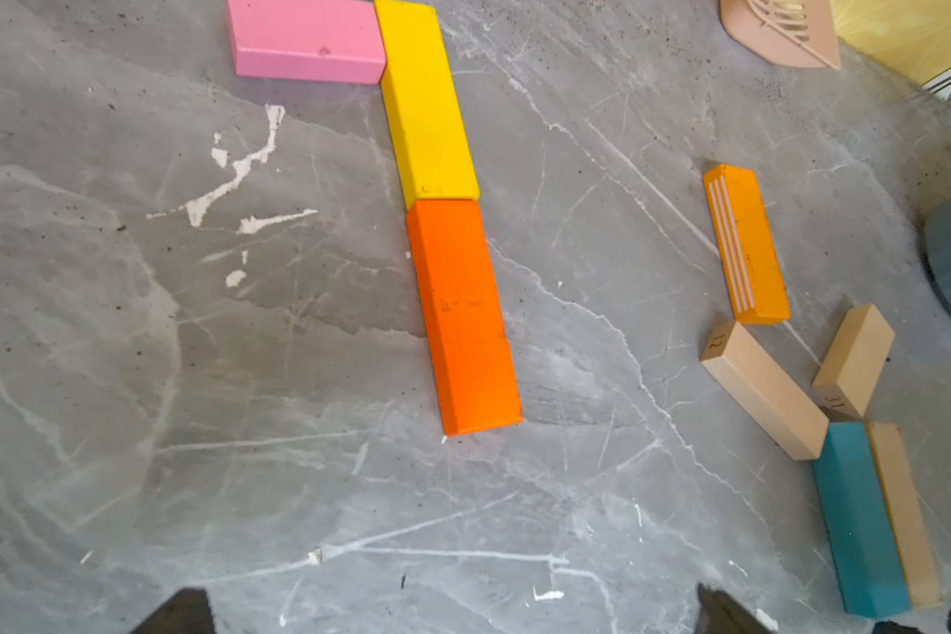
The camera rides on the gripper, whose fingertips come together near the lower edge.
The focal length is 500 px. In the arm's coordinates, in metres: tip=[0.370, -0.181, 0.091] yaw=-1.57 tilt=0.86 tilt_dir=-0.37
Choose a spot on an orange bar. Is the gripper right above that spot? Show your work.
Orange bar: pixel (476, 382)
Going straight down, the gripper lands at: (346, 572)
Gap right in the picture ≈ 0.043 m
Gap up in the picture ≈ 0.062 m
Picture right, in the arm's axes = (cos(yaw), sin(yaw)) = (cos(-1.57), sin(-1.57)) = (0.001, -1.000)
Picture up, in the arm's axes = (-sin(yaw), cos(yaw)) = (1.000, 0.001)
Move = gap right × picture right + gap up × picture up = 0.043 × (0.001, -1.000) + 0.062 × (1.000, 0.001) = (0.062, -0.043) m
Target = tip + move = (0.370, -0.181) + (0.062, -0.043) = (0.432, -0.224) m
Length of the move = √(0.062² + (-0.043)²) = 0.075 m
Lined up (within 0.02 m)? 0.075 ≥ 0.02, so no
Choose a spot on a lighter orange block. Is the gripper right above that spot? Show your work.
Lighter orange block: pixel (733, 194)
Going straight down, the gripper lands at: (346, 572)
Gap right in the picture ≈ 0.209 m
Gap up in the picture ≈ 0.180 m
Picture right, in the arm's axes = (cos(yaw), sin(yaw)) = (cos(-1.57), sin(-1.57)) = (0.001, -1.000)
Picture up, in the arm's axes = (-sin(yaw), cos(yaw)) = (1.000, 0.001)
Move = gap right × picture right + gap up × picture up = 0.209 × (0.001, -1.000) + 0.180 × (1.000, 0.001) = (0.180, -0.209) m
Target = tip + move = (0.370, -0.181) + (0.180, -0.209) = (0.550, -0.390) m
Length of the move = √(0.180² + (-0.209)²) = 0.276 m
Lined up (within 0.02 m)? 0.276 ≥ 0.02, so no
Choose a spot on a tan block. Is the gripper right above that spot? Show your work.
Tan block: pixel (887, 445)
Going straight down, the gripper lands at: (346, 572)
Gap right in the picture ≈ 0.293 m
Gap up in the picture ≈ 0.050 m
Picture right, in the arm's axes = (cos(yaw), sin(yaw)) = (cos(-1.57), sin(-1.57)) = (0.001, -1.000)
Picture up, in the arm's axes = (-sin(yaw), cos(yaw)) = (1.000, 0.001)
Move = gap right × picture right + gap up × picture up = 0.293 × (0.001, -1.000) + 0.050 × (1.000, 0.001) = (0.050, -0.293) m
Target = tip + move = (0.370, -0.181) + (0.050, -0.293) = (0.420, -0.474) m
Length of the move = √(0.050² + (-0.293)²) = 0.297 m
Lined up (within 0.02 m)? 0.297 ≥ 0.02, so no
